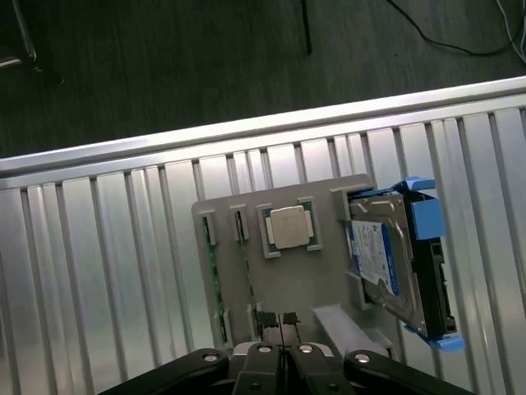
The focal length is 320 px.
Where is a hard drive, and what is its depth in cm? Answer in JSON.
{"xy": [393, 234], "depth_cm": 24.4}
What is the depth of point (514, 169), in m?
0.389
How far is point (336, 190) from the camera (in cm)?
36.9
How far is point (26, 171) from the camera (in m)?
0.371
